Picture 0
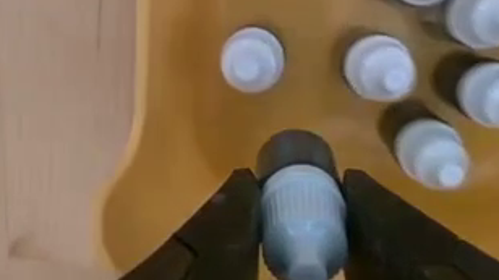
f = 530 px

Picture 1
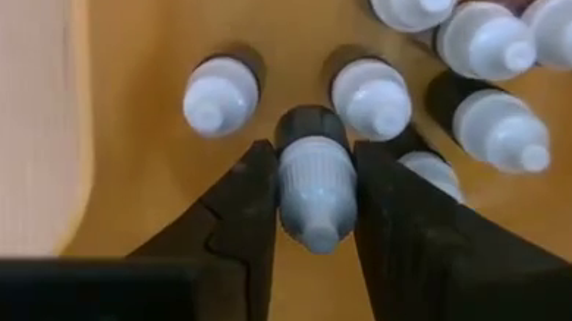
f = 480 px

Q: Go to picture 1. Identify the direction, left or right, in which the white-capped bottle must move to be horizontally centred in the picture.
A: Left
